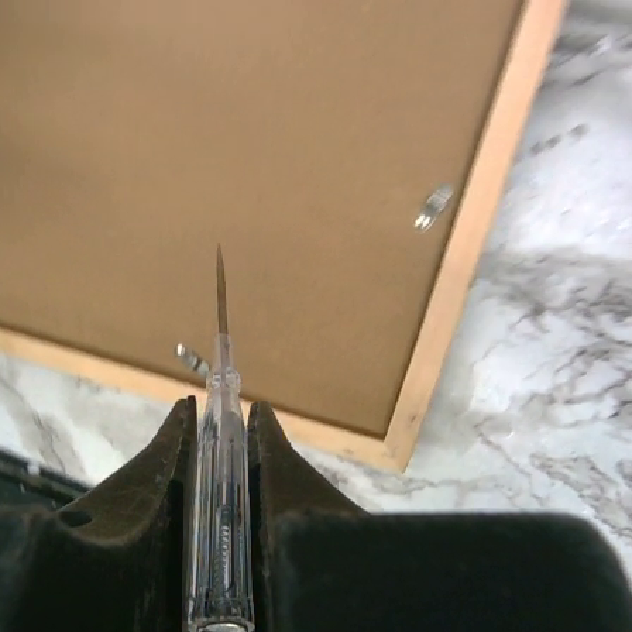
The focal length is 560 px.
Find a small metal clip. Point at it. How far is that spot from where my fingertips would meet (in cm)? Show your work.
Where the fingertips would meet: pixel (230, 415), depth ≈ 14.9 cm
Small metal clip: pixel (440, 196), depth ≈ 25.6 cm
Ahead = object depth - fingertip depth = 25.6 - 14.9 = 10.7 cm
Right of the fingertips ≈ 9.3 cm
Down from the fingertips ≈ -8.7 cm
Distance = √(ahead² + right² + down²) = √(10.7² + 9.3² + (-8.7)²) = 16.6 cm
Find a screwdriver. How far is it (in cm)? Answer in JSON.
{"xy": [217, 574], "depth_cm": 9.8}
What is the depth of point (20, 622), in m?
0.036
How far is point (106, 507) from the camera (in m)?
0.080
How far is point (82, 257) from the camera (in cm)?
31.1
